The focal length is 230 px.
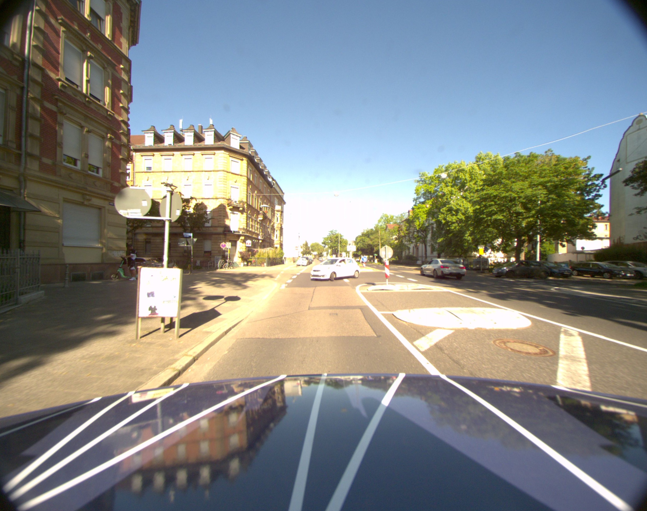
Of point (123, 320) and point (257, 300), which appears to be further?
point (257, 300)

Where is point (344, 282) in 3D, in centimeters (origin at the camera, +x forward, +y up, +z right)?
(1503, -175, 135)

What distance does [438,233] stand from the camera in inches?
1637

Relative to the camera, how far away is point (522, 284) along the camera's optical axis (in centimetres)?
1481

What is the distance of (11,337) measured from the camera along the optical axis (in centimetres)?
415

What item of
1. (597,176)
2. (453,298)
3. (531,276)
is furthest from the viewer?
(597,176)

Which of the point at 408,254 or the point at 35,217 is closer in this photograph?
the point at 35,217

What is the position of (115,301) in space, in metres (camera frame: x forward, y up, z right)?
(7.33, -1.48, -6.65)

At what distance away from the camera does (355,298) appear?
929cm

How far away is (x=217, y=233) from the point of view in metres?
29.7

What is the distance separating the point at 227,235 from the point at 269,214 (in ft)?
54.9

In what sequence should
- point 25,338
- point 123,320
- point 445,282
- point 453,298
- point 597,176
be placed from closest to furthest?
1. point 25,338
2. point 123,320
3. point 453,298
4. point 445,282
5. point 597,176

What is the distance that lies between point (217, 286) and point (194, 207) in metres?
19.3

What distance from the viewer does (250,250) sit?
3440cm

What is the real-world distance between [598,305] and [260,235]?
3822cm

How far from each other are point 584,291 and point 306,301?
15.1 m

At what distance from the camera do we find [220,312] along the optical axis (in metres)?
6.81

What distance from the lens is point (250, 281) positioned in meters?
14.4

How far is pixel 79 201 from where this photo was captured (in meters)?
10.6

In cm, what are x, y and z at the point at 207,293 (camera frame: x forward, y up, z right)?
(952, -157, -482)

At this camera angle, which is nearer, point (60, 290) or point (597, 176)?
point (60, 290)

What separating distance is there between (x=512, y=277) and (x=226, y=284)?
21.3 meters

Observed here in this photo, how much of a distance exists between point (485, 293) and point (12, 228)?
63.5ft
